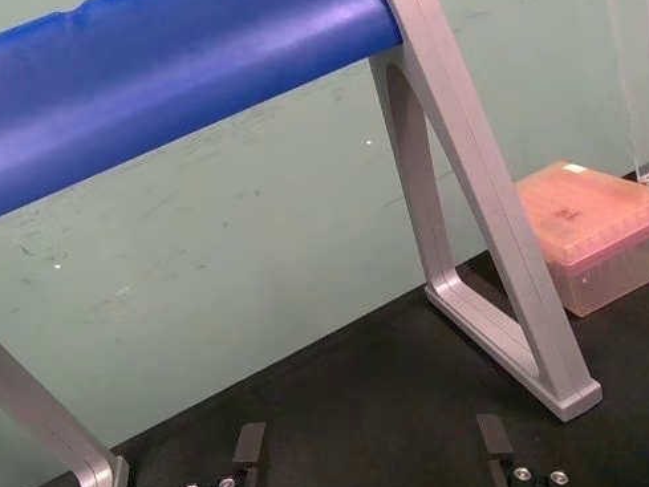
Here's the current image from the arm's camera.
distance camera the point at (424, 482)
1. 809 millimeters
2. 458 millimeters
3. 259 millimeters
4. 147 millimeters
3
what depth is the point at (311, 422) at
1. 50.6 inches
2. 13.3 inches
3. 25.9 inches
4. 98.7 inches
2
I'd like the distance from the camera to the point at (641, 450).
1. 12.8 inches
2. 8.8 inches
2
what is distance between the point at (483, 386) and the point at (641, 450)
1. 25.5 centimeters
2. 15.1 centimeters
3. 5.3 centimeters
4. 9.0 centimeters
4
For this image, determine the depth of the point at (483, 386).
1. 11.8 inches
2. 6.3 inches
1
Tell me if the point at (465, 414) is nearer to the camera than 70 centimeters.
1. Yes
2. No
1
